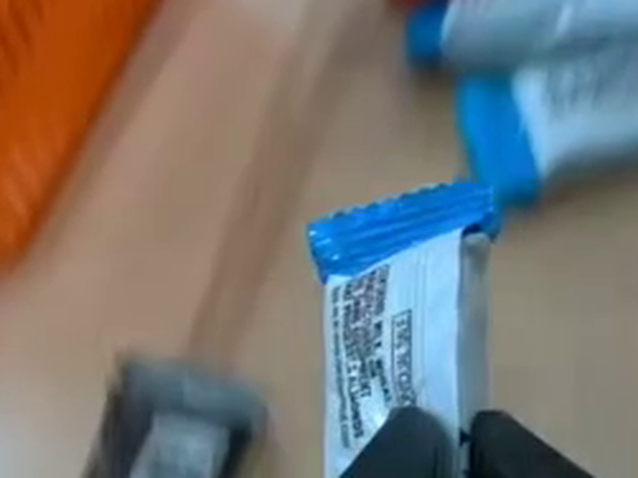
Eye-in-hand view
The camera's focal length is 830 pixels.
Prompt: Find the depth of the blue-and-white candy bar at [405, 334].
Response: Approximately 11.3 cm.

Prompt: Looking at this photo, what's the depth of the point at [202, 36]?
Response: Depth: 23.0 cm.

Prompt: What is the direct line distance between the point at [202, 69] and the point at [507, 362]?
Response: Estimated: 11.7 cm.

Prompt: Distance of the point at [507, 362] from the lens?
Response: 15.0 cm.

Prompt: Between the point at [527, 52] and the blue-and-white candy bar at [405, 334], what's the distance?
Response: My estimate is 9.1 cm.

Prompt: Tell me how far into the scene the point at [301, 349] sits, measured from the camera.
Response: I'd say 16.3 cm.

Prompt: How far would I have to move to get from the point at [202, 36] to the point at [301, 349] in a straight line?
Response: 10.5 cm

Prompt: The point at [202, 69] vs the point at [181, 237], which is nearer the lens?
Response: It's the point at [181, 237].

